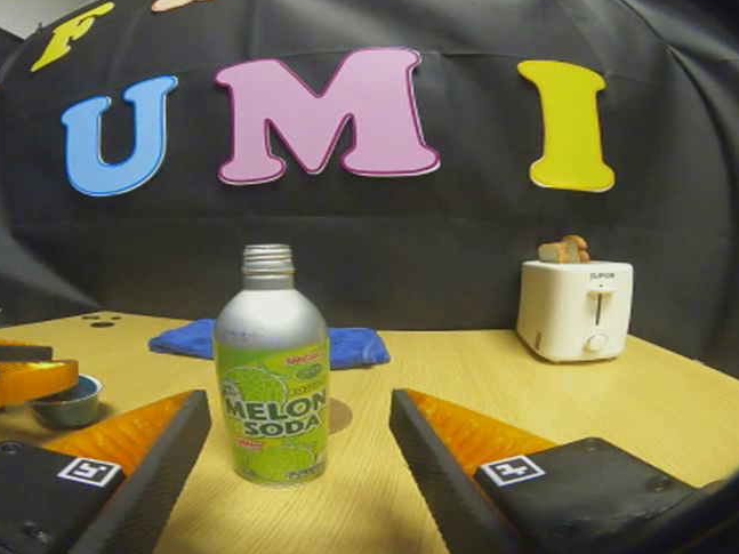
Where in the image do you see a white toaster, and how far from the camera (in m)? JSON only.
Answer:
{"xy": [575, 308], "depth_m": 0.441}

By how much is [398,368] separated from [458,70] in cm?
54.8

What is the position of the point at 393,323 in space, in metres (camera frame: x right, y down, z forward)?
(0.043, 0.091, 0.625)

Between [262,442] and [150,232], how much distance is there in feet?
1.823

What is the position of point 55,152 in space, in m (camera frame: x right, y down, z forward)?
(-0.649, -0.302, 0.514)

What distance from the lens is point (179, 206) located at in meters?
0.575

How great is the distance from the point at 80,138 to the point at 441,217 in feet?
2.384

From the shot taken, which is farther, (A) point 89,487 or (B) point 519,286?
(B) point 519,286

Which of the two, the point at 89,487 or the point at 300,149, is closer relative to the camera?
the point at 89,487

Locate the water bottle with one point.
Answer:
(271, 379)

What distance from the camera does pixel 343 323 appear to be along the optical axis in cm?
62.5

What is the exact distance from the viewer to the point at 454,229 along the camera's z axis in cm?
58.1

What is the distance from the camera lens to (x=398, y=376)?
17.57 inches

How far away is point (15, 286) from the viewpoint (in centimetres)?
52.7

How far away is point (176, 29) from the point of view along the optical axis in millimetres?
499

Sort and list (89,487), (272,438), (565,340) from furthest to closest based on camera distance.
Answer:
(565,340)
(272,438)
(89,487)

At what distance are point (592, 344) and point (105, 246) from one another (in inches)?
33.81

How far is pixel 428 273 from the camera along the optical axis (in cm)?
60.0

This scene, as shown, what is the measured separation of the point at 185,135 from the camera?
1.804ft
